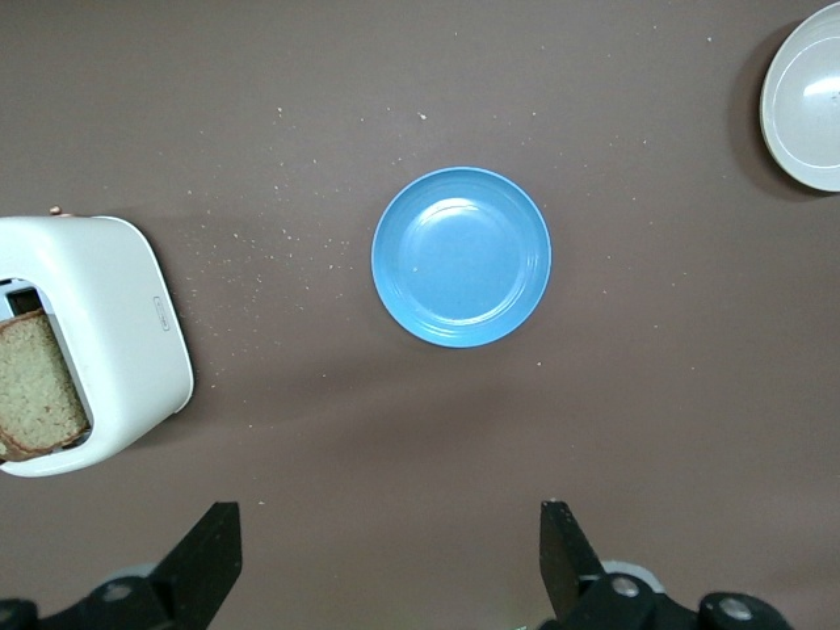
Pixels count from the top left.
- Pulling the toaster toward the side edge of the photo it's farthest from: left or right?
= right
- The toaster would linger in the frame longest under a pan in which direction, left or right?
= left
